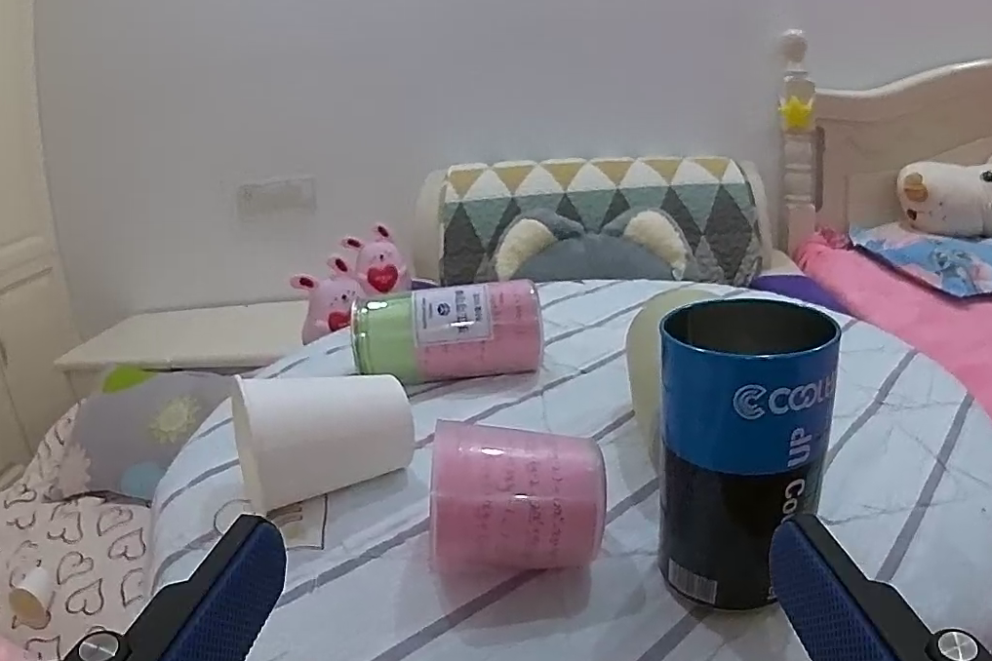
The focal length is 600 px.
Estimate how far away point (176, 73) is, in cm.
135.4
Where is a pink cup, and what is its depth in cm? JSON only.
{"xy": [517, 500], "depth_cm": 22.2}
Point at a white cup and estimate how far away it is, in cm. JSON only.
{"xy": [322, 435], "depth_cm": 27.9}
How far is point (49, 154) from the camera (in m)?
1.47
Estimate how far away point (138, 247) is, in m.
1.56
